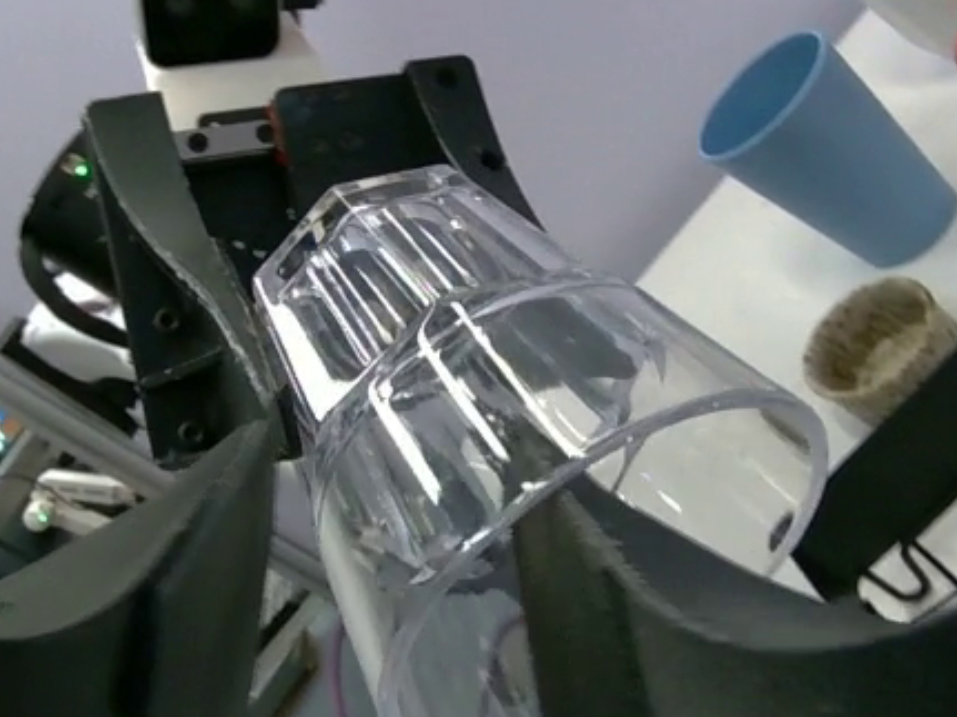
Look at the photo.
Give the pixel coordinates of a blue tapered cup. x=820, y=152
